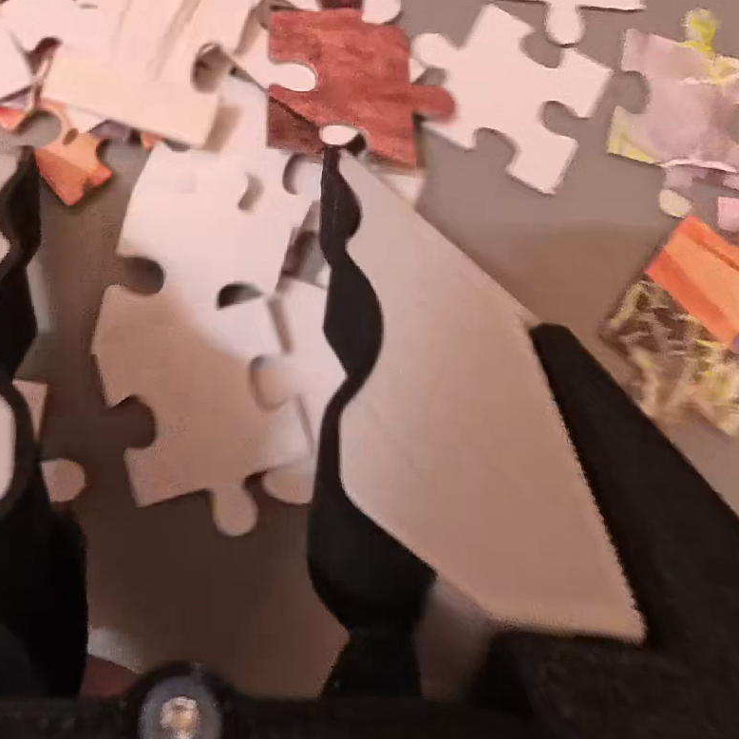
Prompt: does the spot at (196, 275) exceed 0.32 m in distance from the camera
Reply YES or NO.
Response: NO

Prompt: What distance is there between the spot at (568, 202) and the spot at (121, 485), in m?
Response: 0.110 m

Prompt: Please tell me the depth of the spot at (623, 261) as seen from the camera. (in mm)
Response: 176 mm

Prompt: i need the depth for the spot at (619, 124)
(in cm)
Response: 17.8 cm

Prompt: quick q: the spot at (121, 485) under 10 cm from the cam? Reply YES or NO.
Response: NO

